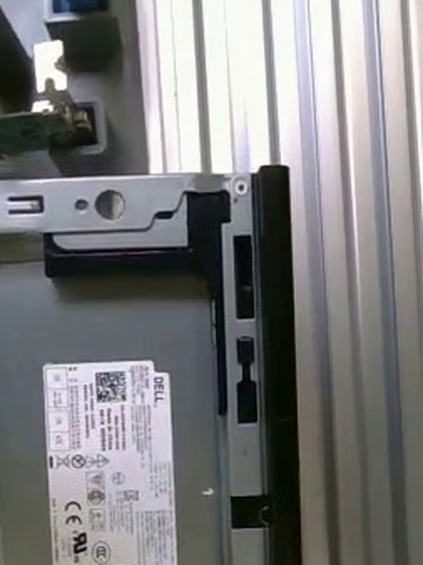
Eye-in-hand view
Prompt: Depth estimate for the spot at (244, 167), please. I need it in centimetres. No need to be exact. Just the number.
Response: 38

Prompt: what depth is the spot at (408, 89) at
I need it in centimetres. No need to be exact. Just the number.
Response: 39

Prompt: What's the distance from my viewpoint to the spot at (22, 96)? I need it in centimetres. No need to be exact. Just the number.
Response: 37

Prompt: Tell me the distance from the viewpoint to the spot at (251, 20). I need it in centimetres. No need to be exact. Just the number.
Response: 38

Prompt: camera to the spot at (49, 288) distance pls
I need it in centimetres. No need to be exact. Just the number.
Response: 22

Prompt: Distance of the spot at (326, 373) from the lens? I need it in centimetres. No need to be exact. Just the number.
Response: 38

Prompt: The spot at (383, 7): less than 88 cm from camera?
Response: Yep

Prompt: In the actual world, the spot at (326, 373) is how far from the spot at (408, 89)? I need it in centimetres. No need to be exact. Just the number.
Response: 17

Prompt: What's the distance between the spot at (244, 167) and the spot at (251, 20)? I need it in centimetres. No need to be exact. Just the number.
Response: 8

